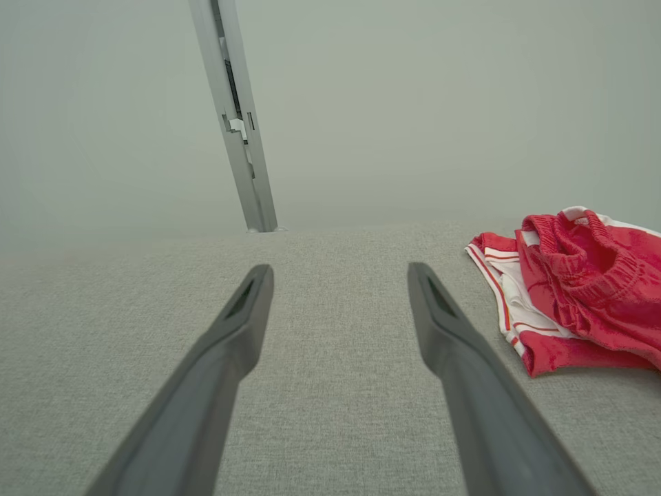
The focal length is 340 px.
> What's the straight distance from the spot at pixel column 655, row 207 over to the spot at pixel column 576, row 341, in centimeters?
Roughly 75.8 cm.
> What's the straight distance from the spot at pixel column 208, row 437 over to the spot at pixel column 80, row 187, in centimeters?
Roughly 96.8 cm.
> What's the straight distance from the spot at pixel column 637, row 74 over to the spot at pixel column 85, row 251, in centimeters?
Roughly 101.7 cm.
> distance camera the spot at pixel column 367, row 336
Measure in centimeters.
Looks like 28.9 cm.
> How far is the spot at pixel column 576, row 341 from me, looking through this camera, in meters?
That's 0.248 m.
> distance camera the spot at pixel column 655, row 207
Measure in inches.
The spot at pixel column 655, row 207 sits about 29.3 in away.
